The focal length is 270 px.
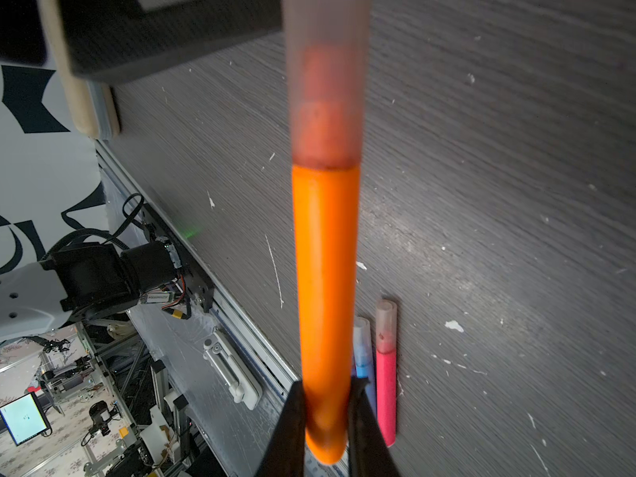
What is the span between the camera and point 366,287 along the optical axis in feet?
0.68

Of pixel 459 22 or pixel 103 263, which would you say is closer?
pixel 459 22

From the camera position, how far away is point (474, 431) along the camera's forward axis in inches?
7.13

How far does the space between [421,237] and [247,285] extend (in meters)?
0.23

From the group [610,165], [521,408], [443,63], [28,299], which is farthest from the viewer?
[28,299]

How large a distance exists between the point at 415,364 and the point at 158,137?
15.49 inches

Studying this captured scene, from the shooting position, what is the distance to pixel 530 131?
11.7cm

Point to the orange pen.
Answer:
(325, 269)

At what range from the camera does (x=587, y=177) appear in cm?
11.0

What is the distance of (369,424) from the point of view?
0.228 feet

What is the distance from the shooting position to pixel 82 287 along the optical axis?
12.61 inches

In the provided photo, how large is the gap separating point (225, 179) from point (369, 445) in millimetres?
273

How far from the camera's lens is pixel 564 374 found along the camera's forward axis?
0.447 ft

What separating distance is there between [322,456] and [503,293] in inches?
4.85

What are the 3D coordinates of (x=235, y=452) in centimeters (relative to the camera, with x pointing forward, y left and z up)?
(55.3, 16.8, -41.3)

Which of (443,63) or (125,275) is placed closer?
(443,63)

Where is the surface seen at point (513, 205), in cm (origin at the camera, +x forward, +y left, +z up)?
(13.0, -9.7, 1.5)

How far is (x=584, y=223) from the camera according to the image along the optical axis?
0.376ft
